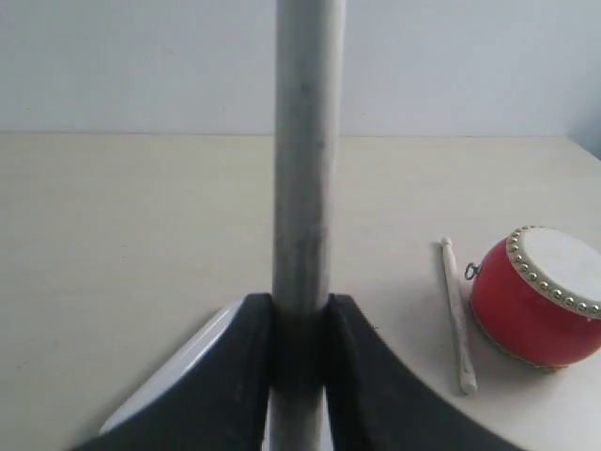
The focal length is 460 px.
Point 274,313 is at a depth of ten centimetres.
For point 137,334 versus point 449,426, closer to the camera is point 449,426.
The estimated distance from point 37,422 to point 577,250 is fifty-one centimetres.
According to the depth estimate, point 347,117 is seventy-eight centimetres from the camera.
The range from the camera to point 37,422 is thirty-four centimetres.
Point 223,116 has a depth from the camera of sixty-nine centimetres.
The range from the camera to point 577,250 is forty-eight centimetres.
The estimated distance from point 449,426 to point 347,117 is seventy-three centimetres.
